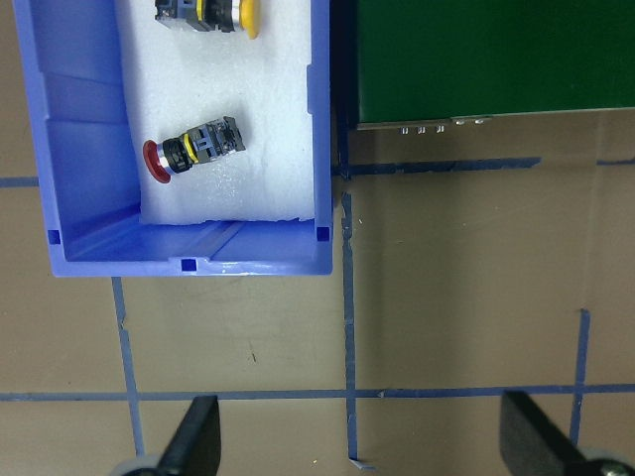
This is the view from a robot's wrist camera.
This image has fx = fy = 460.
Q1. How far back from the lens is the surface at (283, 97)? (in centimeters) Just the number.
A1. 40.0

Q2. Let me know the depth of the surface at (96, 257). (in centimeters) Just the number.
A2. 34.6

Q3. For this image, is the camera closer to the surface at (184, 355) or not, when compared with the surface at (520, 459)? Answer yes or no.
A3. No.

Q4. depth from camera for the surface at (453, 451)
(in centimeters) Just the number.
A4. 50.5

